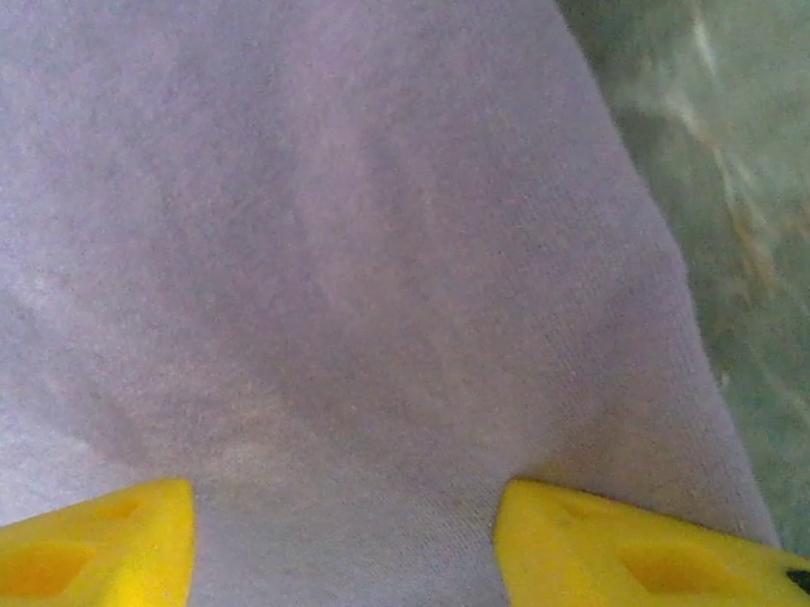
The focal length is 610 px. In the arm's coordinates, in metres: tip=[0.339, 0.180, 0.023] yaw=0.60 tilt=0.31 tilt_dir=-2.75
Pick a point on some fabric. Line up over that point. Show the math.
Fabric: pixel (262, 208)
Going straight down, the gripper lands at: (367, 472)
Offset right in the picture ≈ -0.017 m
Offset up in the picture ≈ 0.044 m
Picture right, in the arm's axes = (cos(yaw), sin(yaw)) = (cos(0.60), sin(0.60)) = (0.825, 0.565)
Picture up, in the arm's axes = (-sin(yaw), cos(yaw)) = (-0.565, 0.825)
Move = offset right × picture right + offset up × picture up = -0.017 × (0.825, 0.565) + 0.044 × (-0.565, 0.825) = (-0.039, 0.027) m
Target = tip + move = (0.339, 0.180) + (-0.039, 0.027) = (0.300, 0.207) m
Length of the move = √((-0.039)² + 0.027²) = 0.047 m
Lined up to begin with (within 0.02 m)? 0.047 ≥ 0.02, so no
